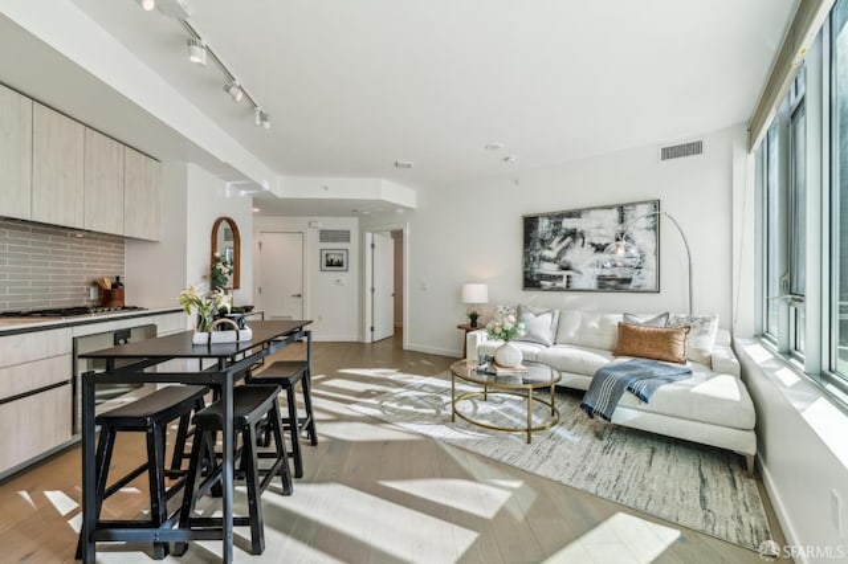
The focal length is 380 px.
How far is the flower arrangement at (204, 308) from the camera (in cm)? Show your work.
Opposite edges: (178, 301), (231, 301)
True size ≈ 26.4 cm
Size in pixels = 231 − 178 = 53 px
Distance = focal length × true size ÷ size in pixels = 380 × 26.4 ÷ 53 = 189.3 cm
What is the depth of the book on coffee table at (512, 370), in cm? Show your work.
Opposite edges: (492, 369), (528, 372)
True size ≈ 29.7 cm
Size in pixels = √((528 − 492)² + (372 − 369)²) = 36 px
Distance = focal length × true size ÷ size in pixels = 380 × 29.7 ÷ 36 = 313.5 cm
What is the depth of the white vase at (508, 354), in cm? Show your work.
Opposite edges: (494, 355), (522, 355)
True size ≈ 24.0 cm
Size in pixels = 522 − 494 = 28 px
Distance = focal length × true size ÷ size in pixels = 380 × 24.0 ÷ 28 = 325.7 cm
